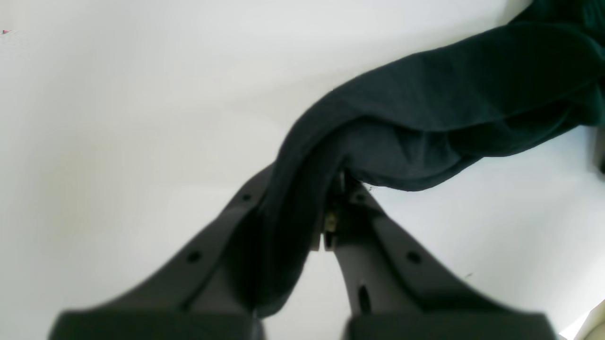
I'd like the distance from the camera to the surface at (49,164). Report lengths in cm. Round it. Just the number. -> 16
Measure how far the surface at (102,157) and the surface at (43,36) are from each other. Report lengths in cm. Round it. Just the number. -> 8
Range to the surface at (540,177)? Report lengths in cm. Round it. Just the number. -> 22
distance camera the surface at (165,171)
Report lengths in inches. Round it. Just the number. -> 7
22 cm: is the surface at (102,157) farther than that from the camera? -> no
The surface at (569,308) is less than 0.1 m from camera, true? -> no
